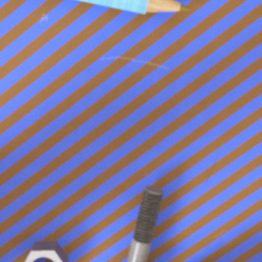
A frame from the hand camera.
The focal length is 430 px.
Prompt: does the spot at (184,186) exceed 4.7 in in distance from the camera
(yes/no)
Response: yes

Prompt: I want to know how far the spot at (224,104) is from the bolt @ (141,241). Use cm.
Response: 6.3 cm

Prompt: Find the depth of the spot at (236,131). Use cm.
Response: 17.0 cm

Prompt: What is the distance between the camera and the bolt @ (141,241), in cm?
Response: 16.8 cm

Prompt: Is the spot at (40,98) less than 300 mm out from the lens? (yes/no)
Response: yes

